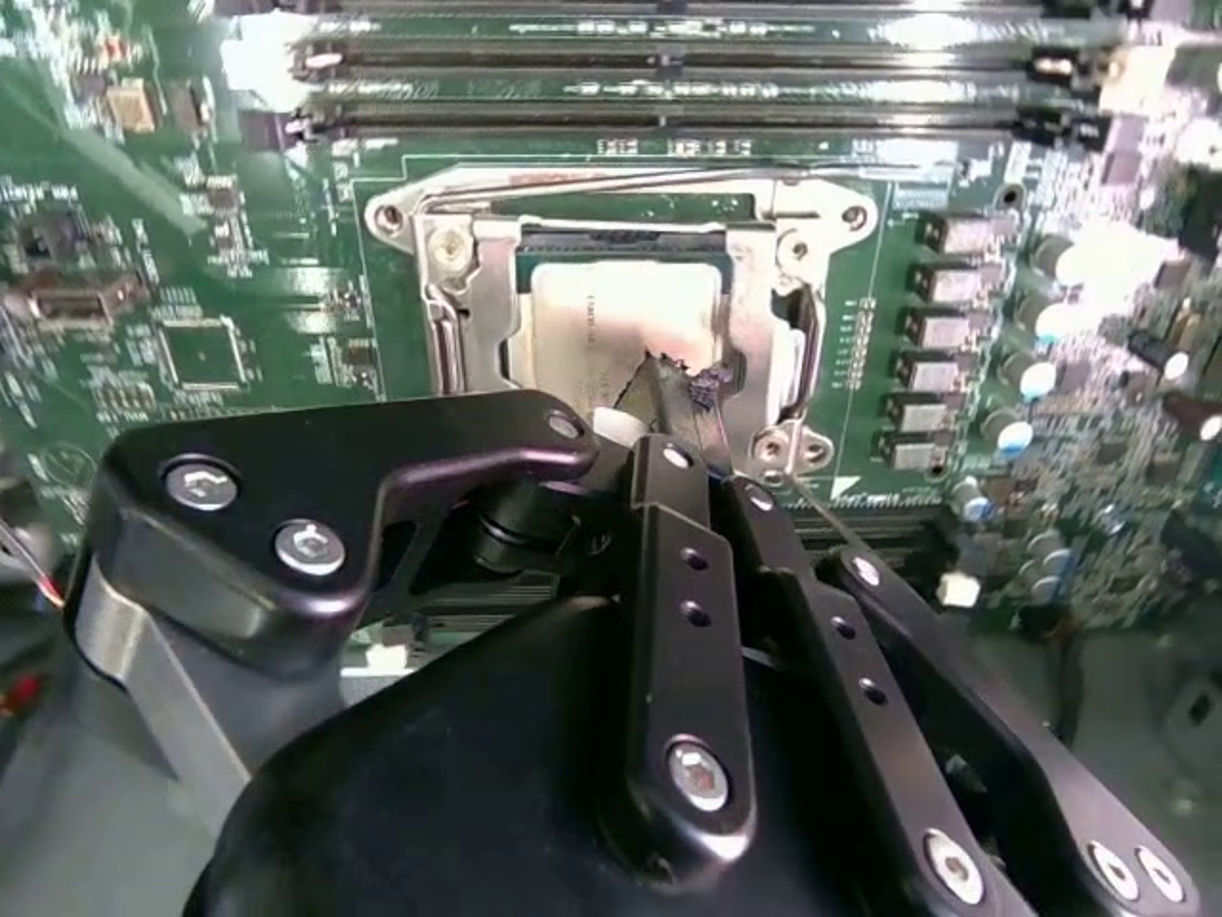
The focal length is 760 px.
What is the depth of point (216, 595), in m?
0.066
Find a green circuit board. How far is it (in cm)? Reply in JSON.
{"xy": [146, 180], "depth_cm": 14.6}
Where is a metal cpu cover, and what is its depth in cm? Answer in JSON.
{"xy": [613, 291], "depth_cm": 15.1}
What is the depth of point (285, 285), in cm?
15.8
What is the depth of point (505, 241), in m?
0.147
